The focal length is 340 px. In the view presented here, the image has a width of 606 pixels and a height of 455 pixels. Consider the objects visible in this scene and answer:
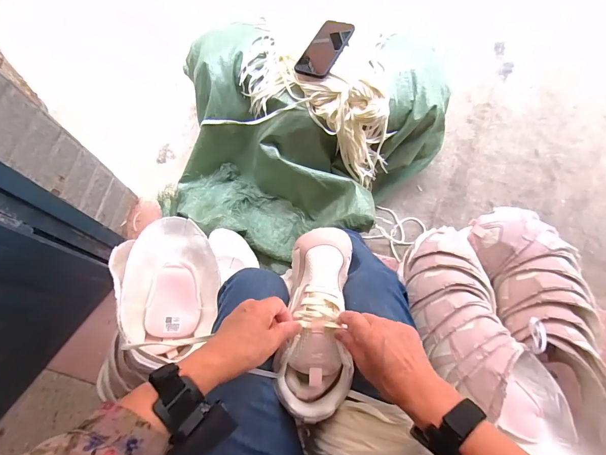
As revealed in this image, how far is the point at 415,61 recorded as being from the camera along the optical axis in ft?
2.664

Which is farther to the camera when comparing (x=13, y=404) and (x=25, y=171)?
(x=13, y=404)

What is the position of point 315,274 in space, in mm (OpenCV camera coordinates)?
(16, 62, 454)

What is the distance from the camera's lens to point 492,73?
4.137 feet

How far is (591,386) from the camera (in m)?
0.622

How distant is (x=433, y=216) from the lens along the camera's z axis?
100.8 centimetres

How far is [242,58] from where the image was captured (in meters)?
0.829

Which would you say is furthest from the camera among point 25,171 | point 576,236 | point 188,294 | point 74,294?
point 576,236

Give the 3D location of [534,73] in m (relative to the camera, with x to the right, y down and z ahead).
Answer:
(0.876, -0.583, 1.292)

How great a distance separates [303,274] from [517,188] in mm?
894

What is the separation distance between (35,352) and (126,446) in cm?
71.7

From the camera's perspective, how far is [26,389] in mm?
810

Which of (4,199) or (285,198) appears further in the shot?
(285,198)

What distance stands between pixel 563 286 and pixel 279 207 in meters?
0.659

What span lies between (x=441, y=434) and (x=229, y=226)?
0.664 metres

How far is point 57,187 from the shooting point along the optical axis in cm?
70.4

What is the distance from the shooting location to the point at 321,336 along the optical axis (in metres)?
0.429

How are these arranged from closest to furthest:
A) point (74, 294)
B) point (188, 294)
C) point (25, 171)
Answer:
point (188, 294)
point (25, 171)
point (74, 294)

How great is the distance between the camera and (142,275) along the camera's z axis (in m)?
0.535

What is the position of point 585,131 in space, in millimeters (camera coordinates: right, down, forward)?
(941, -318, 1139)

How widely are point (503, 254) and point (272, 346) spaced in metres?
0.543

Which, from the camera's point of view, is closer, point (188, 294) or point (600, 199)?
point (188, 294)

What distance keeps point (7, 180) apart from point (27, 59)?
4.056 ft
